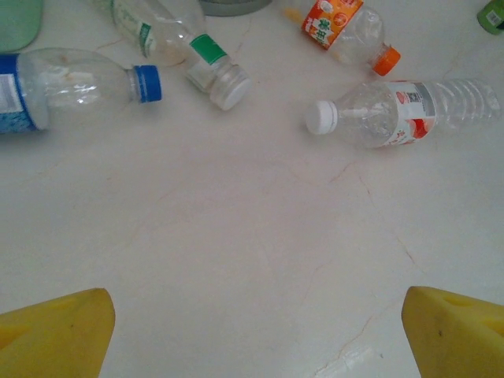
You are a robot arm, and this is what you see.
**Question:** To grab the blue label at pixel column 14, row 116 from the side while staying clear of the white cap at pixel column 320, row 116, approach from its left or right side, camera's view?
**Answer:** Left.

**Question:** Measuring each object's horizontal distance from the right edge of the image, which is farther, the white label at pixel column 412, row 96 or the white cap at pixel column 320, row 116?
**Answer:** The white cap.

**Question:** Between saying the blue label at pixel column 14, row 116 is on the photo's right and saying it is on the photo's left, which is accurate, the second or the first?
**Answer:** The second.

